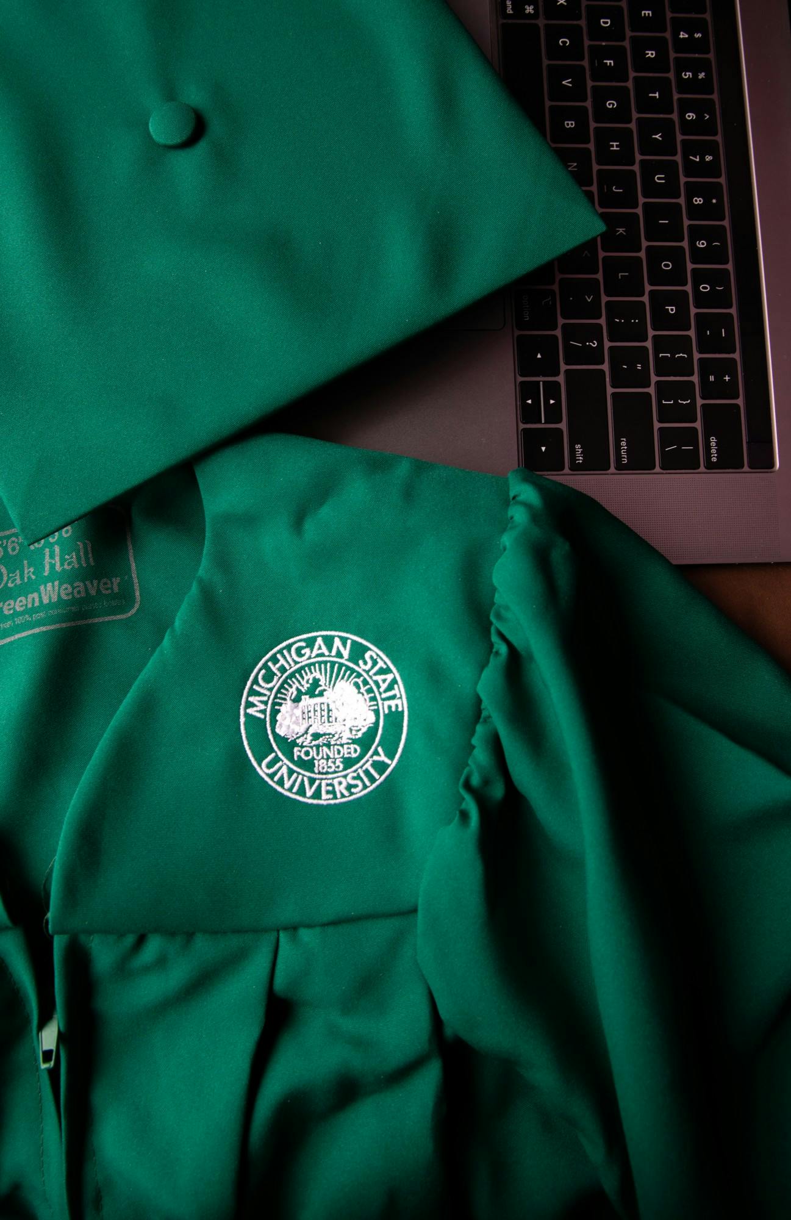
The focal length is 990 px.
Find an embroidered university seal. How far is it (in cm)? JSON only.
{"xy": [324, 717], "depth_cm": 38.2}
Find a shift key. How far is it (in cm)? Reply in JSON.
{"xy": [587, 418], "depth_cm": 44.2}
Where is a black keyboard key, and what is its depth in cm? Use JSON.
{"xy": [524, 68], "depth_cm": 45.7}
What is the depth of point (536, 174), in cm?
40.2
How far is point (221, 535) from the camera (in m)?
0.401
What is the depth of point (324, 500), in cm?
40.2
